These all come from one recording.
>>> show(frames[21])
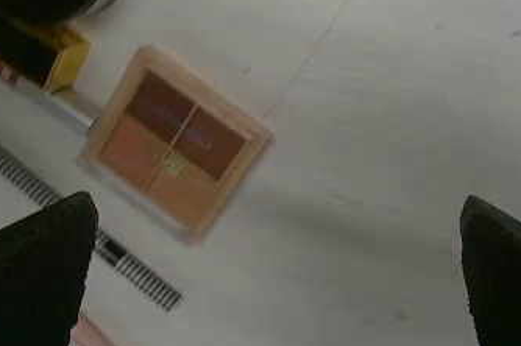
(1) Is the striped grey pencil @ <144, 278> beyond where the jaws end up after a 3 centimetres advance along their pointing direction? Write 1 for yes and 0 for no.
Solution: 1
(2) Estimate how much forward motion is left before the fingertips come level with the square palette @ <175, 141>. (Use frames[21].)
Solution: ~8.9 centimetres.
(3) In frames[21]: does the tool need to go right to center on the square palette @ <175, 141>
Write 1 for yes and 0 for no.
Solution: 0
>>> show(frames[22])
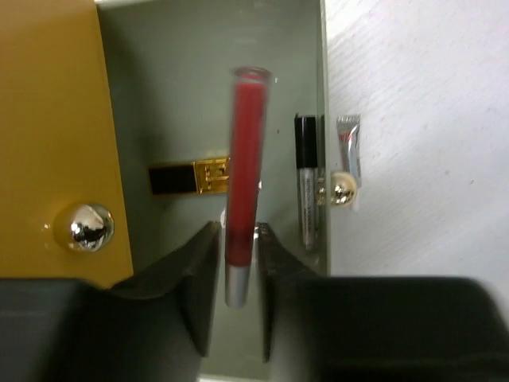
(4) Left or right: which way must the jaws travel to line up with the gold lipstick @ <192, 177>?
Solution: Left.
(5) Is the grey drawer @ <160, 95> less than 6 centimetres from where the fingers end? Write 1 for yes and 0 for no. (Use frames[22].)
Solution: 0
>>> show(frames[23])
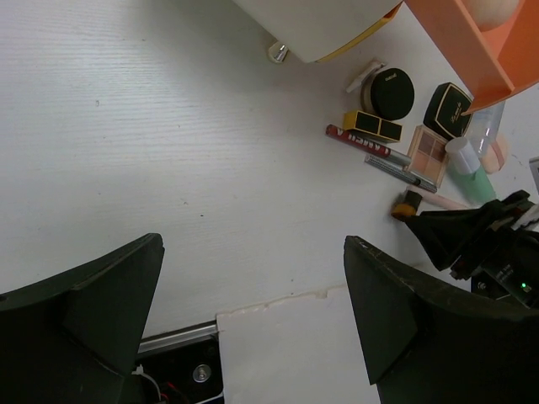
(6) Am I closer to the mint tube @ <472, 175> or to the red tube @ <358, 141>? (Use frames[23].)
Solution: The red tube.
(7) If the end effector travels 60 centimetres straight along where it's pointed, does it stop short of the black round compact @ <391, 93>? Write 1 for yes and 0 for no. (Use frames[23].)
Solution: 0
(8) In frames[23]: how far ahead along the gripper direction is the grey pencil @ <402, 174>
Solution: ~23.2 centimetres.
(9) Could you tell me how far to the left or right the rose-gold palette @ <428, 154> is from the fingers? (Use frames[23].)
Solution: Right 23.2 centimetres.
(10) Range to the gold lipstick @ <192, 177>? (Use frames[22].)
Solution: ~21.8 centimetres.
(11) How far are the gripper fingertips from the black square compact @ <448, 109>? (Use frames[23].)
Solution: ~42.0 centimetres.
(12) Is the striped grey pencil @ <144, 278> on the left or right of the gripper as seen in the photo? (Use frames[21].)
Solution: Left.
